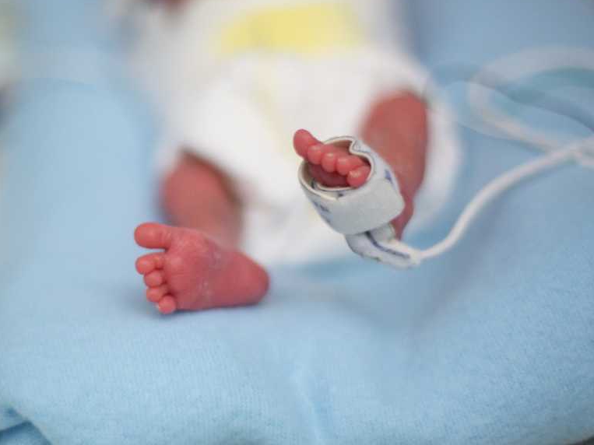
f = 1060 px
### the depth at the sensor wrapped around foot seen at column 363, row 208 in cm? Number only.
35.6

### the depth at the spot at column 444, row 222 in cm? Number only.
46.2

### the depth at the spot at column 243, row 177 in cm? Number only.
47.4

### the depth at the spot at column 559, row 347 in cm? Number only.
36.6

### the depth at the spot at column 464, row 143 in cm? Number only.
49.6

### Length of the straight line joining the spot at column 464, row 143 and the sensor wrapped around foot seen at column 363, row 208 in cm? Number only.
15.6

